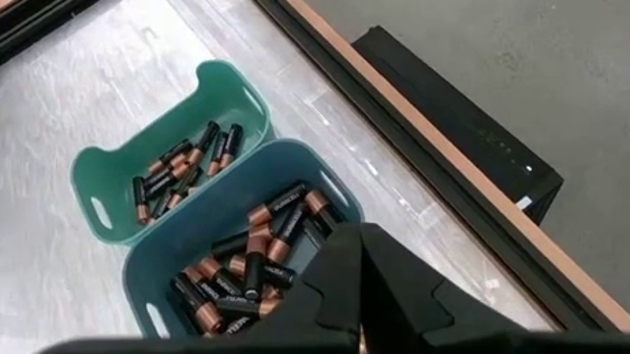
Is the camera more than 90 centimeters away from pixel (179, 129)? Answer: Nope.
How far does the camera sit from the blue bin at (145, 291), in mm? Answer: 304 millimeters.
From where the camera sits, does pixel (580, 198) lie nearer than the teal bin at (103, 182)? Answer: Nope.
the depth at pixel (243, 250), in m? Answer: 0.34 meters.
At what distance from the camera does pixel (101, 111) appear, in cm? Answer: 45 centimeters.
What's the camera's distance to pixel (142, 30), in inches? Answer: 19 inches.
